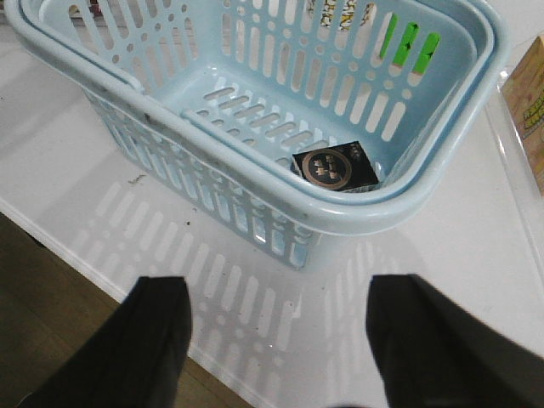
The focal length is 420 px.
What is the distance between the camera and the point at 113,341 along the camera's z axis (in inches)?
3.42

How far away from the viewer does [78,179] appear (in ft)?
1.408

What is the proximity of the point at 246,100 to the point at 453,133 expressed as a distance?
28.6cm

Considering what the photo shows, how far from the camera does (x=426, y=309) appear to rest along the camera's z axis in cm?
9.7

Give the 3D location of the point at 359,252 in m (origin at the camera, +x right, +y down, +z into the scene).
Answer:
(0.087, 0.057, 0.405)

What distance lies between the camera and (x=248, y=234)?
38.0cm

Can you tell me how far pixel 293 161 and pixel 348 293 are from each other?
136 mm

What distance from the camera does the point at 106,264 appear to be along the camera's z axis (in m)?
0.387

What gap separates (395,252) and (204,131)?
0.250 meters

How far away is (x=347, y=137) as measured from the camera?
45.8 centimetres

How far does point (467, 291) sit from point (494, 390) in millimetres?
359

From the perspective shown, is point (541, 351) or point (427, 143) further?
point (541, 351)

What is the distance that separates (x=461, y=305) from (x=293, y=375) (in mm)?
166

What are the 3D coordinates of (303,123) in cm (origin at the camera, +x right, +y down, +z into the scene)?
(3.9, -7.9, 47.0)

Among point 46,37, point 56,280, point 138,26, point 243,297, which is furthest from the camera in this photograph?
point 56,280

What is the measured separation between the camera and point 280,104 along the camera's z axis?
1.578ft

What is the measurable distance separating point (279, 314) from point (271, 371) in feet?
0.153

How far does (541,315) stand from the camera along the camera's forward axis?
1.257 ft

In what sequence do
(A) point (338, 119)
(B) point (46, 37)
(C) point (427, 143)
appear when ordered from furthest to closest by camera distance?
(A) point (338, 119)
(B) point (46, 37)
(C) point (427, 143)

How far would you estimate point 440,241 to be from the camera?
41.6 cm

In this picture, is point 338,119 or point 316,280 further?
point 338,119

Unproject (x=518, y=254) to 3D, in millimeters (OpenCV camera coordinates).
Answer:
(244, 59, 413)

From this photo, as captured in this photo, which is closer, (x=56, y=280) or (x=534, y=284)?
(x=534, y=284)
